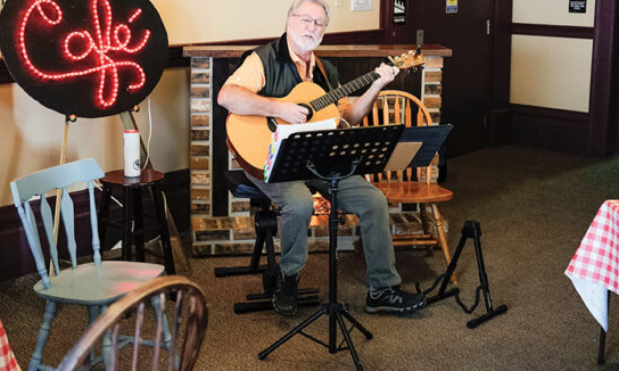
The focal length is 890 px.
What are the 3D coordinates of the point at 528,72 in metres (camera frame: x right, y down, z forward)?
(1.66, -0.86, 6.68)

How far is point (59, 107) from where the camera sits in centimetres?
344

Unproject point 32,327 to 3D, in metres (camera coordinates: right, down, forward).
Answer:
(-1.07, 0.55, 3.44)

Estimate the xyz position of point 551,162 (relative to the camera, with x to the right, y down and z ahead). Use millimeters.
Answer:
(1711, -165, 6232)

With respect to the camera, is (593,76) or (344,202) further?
(593,76)

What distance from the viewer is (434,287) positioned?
3652mm

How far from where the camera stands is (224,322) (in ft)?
11.5

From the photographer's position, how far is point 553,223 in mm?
4785

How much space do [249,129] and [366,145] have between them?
2.33ft

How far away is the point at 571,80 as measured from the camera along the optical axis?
21.1 feet

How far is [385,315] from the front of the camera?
357cm

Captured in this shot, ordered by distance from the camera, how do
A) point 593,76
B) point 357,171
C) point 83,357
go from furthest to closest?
point 593,76 → point 357,171 → point 83,357

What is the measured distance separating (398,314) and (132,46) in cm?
155

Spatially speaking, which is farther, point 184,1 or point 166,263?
point 184,1

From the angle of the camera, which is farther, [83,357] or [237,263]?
[237,263]

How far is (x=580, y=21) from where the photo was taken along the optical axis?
6.28 metres

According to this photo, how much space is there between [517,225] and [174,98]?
6.36ft

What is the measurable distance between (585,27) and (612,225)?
151 inches

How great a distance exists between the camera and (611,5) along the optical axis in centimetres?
605

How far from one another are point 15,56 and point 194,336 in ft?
6.48

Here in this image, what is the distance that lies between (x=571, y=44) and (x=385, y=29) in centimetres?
159

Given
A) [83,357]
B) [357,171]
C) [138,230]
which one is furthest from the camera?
[138,230]

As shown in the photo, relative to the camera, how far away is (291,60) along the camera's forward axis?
3.63 meters
